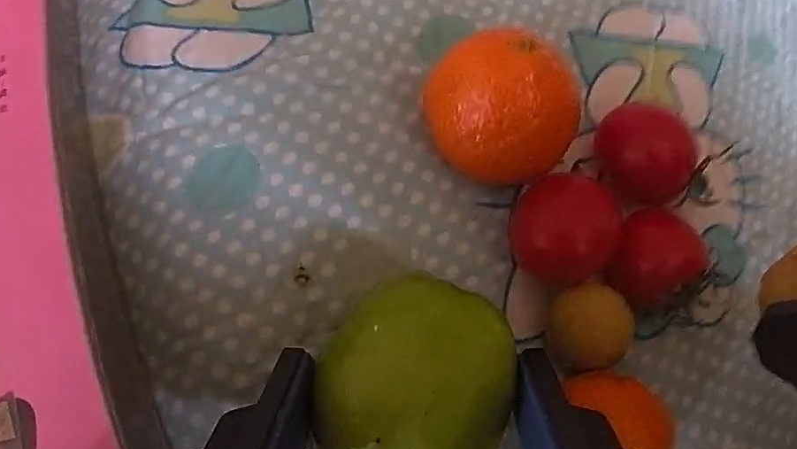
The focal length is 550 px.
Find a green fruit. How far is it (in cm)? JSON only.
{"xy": [412, 398], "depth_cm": 10.0}
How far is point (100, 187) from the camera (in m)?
0.133
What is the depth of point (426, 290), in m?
0.112
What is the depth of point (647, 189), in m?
0.145
